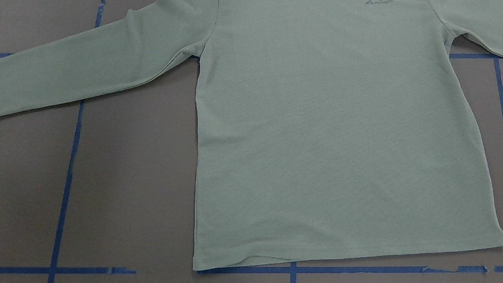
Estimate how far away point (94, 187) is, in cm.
80.1
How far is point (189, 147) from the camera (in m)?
0.831
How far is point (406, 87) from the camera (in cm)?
87.6
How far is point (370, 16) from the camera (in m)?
0.931
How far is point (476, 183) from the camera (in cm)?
80.9
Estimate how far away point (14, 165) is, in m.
0.816
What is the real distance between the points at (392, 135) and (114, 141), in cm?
51.3
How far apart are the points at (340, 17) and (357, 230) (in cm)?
42.6
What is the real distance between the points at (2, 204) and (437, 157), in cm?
77.4
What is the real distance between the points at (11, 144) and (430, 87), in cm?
78.7
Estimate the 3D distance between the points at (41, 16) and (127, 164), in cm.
38.0
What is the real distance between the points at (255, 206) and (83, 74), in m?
0.426
